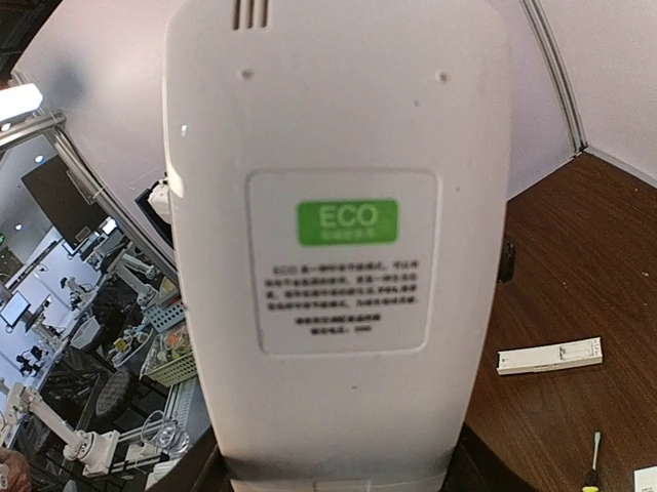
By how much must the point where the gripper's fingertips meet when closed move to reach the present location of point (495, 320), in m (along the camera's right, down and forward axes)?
(0.261, 0.070, 0.423)

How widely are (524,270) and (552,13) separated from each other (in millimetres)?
541

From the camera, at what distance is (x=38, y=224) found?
303.5 centimetres

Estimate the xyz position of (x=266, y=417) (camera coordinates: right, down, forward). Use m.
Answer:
(-0.013, 0.033, 0.060)

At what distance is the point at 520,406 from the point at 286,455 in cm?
44.6

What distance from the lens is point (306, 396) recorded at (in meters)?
0.059

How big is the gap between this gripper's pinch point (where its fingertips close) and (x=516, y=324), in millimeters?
488

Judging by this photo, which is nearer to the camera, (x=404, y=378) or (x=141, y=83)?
(x=404, y=378)

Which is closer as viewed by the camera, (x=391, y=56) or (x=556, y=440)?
(x=391, y=56)

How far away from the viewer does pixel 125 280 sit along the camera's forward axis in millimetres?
1295

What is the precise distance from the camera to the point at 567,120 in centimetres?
68.2

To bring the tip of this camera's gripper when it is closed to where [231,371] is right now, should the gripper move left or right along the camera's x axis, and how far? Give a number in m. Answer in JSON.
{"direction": "left", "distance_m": 0.020}

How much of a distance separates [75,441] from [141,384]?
3.049 ft

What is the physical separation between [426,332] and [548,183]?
773 mm

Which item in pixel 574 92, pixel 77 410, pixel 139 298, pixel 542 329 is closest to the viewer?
pixel 542 329

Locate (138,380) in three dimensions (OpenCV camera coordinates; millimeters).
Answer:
(-994, 699, 1489)

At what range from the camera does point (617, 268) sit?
16.72 inches

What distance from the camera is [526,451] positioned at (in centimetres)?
6.2

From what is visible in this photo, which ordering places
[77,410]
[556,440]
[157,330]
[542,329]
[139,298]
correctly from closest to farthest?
[556,440]
[542,329]
[157,330]
[139,298]
[77,410]

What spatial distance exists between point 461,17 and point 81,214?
3.009 feet

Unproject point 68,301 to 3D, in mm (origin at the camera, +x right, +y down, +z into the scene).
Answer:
(-2907, 639, 3021)

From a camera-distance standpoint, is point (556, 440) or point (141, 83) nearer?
point (556, 440)

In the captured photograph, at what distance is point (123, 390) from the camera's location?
136.4cm

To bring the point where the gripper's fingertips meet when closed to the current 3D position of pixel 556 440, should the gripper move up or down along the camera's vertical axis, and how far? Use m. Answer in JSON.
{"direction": "down", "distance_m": 0.187}

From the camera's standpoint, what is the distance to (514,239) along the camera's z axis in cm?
61.5

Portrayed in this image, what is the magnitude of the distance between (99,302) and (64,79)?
10.743 ft

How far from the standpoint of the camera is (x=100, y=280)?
3416 mm
